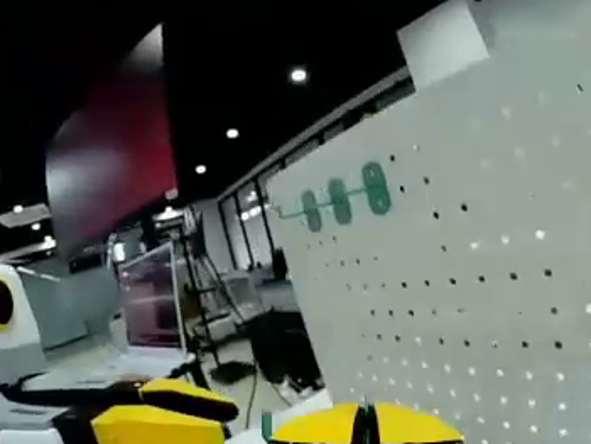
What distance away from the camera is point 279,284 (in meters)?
2.894

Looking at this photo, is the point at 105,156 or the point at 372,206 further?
the point at 105,156

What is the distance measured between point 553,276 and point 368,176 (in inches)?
6.66

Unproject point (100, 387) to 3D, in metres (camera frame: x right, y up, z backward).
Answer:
(-0.100, -0.077, -0.143)

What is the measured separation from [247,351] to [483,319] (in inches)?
154.30

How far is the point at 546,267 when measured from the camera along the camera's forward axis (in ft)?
0.583

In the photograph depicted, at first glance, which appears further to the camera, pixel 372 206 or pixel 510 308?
pixel 372 206

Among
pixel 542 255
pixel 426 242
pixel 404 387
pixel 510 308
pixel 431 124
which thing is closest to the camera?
pixel 542 255

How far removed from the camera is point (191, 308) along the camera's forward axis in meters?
4.664

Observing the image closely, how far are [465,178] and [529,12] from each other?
279.5cm

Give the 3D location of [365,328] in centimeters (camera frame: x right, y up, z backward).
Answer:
(6.9, -10.8, -34.4)

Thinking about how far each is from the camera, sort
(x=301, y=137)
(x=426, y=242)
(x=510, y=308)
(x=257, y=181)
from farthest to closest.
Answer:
(x=257, y=181)
(x=301, y=137)
(x=426, y=242)
(x=510, y=308)

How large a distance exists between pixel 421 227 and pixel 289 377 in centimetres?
253.4

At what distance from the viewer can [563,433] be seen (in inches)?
6.73

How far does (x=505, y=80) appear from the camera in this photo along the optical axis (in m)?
0.177

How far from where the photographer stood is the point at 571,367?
16.6 centimetres

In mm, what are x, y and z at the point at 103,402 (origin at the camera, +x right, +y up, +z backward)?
(-95, -81, -135)

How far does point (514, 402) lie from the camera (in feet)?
0.680

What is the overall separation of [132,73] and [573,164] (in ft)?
2.467

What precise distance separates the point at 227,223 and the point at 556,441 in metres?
6.354

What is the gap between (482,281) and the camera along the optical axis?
0.222m

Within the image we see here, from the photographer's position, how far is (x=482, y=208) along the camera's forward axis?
0.212 m

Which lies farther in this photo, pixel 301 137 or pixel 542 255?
pixel 301 137
